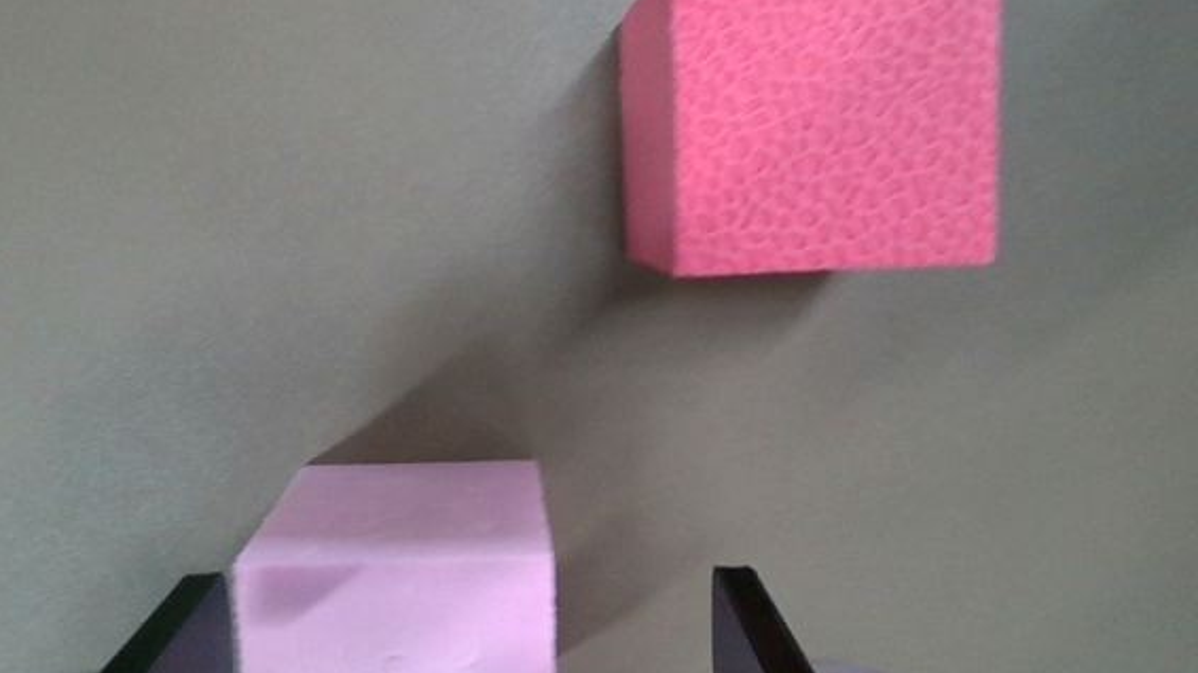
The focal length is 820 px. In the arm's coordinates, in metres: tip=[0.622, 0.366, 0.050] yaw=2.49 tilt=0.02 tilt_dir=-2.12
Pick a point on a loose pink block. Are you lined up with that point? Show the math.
Loose pink block: at (403, 633)
Going straight down, the gripper lands at: (471, 585)
Gap right in the picture ≈ -0.014 m
Gap up in the picture ≈ -0.008 m
Picture right, in the arm's axes = (cos(yaw), sin(yaw)) = (cos(2.49), sin(2.49)) = (-0.795, 0.606)
Picture up, in the arm's axes = (-sin(yaw), cos(yaw)) = (-0.606, -0.795)
Move = gap right * picture right + gap up * picture up = -0.014 * (-0.795, 0.606) + (-0.008) * (-0.606, -0.795) = (0.016, -0.002) m
New position = tip + move = (0.622, 0.366) + (0.016, -0.002) = (0.638, 0.364) m
Length of the move = sqrt(0.016^2 + (-0.002)^2) = 0.016 m
Lined up (within 0.02 m)? 0.016 < 0.02, so yes
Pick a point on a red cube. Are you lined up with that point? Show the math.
Red cube: at (820, 102)
Going straight down, the gripper lands at: (471, 585)
Gap right in the picture ≈ 0.064 m
Gap up in the picture ≈ 0.094 m
Picture right, in the arm's axes = (cos(yaw), sin(yaw)) = (cos(2.49), sin(2.49)) = (-0.795, 0.606)
Picture up, in the arm's axes = (-sin(yaw), cos(yaw)) = (-0.606, -0.795)
Move = gap right * picture right + gap up * picture up = 0.064 * (-0.795, 0.606) + 0.094 * (-0.606, -0.795) = (-0.108, -0.036) m
New position = tip + move = (0.622, 0.366) + (-0.108, -0.036) = (0.514, 0.330) m
Length of the move = sqrt((-0.108)^2 + (-0.036)^2) = 0.114 m
Lined up (within 0.02 m)? 0.114 >= 0.02, so no
